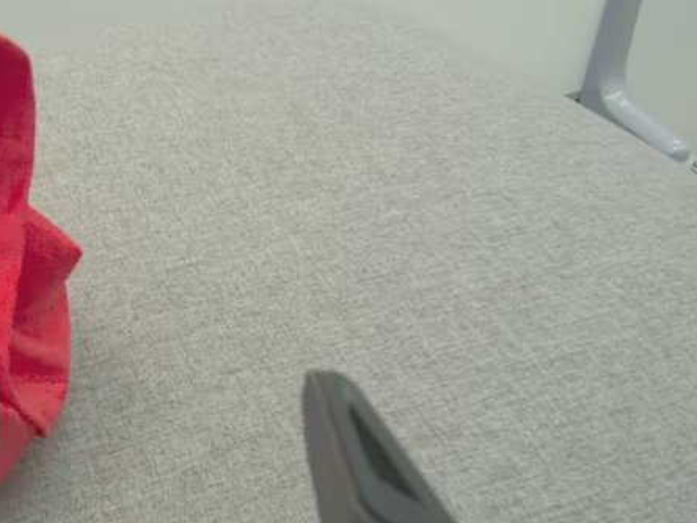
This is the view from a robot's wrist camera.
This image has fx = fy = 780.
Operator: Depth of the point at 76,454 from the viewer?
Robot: Roughly 18.9 centimeters.
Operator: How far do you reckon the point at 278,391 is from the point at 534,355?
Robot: Around 7.7 centimeters, point to point.
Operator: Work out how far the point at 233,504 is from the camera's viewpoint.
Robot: It's 18.8 centimeters away.
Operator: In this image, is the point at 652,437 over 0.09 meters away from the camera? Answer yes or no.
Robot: yes
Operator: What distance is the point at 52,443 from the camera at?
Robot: It's 19.0 centimeters away.
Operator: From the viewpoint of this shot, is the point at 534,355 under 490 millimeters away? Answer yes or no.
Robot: yes
